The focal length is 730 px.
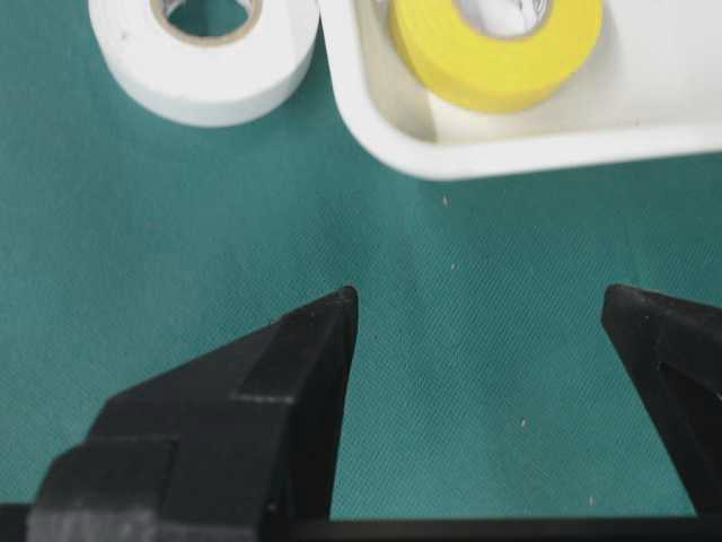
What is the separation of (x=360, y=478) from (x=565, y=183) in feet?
0.425

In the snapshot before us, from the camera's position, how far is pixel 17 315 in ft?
0.759

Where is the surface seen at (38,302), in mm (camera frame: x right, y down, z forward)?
(-101, 6, 233)

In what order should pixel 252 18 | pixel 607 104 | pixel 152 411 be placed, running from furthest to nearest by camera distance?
pixel 607 104 > pixel 252 18 > pixel 152 411

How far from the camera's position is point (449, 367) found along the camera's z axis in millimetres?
248

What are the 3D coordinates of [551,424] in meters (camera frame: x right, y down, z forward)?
(0.066, 0.048, 0.249)

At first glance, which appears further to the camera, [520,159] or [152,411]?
[520,159]

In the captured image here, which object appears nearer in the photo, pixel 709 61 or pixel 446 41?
pixel 446 41

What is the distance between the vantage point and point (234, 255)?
24.6 centimetres

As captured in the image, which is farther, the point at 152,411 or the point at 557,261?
the point at 557,261

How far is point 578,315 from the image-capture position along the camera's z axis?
0.850 ft

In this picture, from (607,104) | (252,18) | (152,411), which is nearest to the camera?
(152,411)

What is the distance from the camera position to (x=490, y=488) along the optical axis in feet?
0.792

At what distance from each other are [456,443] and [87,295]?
13.0cm

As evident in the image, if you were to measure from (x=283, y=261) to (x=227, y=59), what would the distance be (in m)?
0.069

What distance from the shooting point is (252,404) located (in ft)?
0.285

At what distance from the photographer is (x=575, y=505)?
0.802 ft

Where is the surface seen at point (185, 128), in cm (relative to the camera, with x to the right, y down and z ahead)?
(-5.9, -5.3, 25.3)

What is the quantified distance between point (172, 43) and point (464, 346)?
14.0 centimetres

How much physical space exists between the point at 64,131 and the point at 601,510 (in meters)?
0.221

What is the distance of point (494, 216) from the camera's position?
26.3 centimetres

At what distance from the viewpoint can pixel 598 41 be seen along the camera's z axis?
0.282 meters

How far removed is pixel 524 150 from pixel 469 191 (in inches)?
1.71
